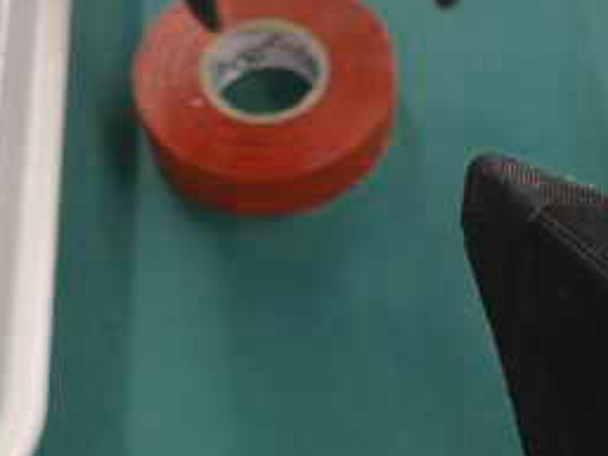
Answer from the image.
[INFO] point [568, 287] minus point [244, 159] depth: -278 millimeters
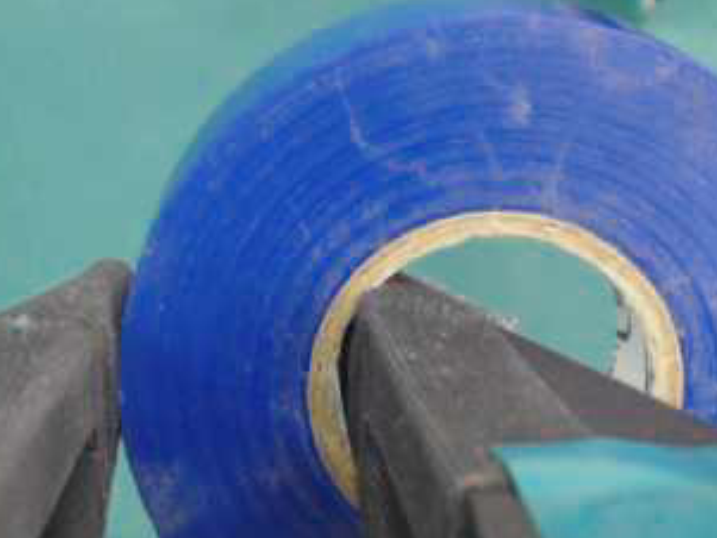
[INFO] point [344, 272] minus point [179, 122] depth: -239 millimeters
